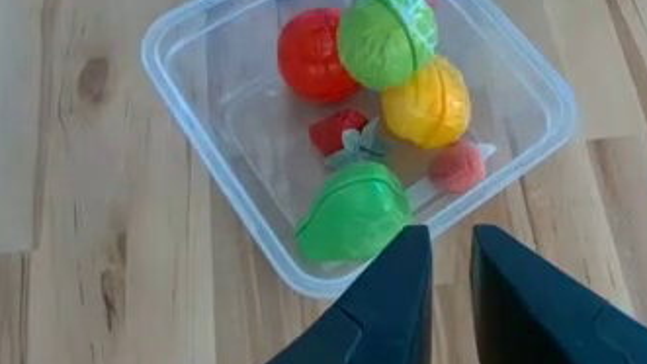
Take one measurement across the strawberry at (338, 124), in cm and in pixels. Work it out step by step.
Real size ≈ 2.9 cm
Edges: (317, 146), (353, 110)
Size in pixels = √((353 − 317)² + (146 − 110)²) = 51 px
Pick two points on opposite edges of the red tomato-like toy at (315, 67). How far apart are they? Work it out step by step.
Real size ≈ 5.2 cm
Edges: (301, 12), (325, 103)
Size in pixels = √((325 − 301)² + (103 − 12)²) = 94 px
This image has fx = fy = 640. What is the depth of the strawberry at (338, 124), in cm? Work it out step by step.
Depth = focal length × real size / size in pixels = 640 × 2.9 / 51 = 36.4 cm
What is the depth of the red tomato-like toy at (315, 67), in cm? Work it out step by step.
Depth = focal length × real size / size in pixels = 640 × 5.2 / 94 = 35.4 cm
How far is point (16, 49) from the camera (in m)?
0.372
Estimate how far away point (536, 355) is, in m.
0.070
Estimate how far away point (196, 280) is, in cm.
33.0
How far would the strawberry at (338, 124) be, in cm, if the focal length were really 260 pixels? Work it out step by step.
Depth = focal length × real size / size in pixels = 260 × 2.9 / 51 = 14.8 cm
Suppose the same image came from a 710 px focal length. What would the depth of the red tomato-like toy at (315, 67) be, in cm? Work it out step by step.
Depth = focal length × real size / size in pixels = 710 × 5.2 / 94 = 39.3 cm
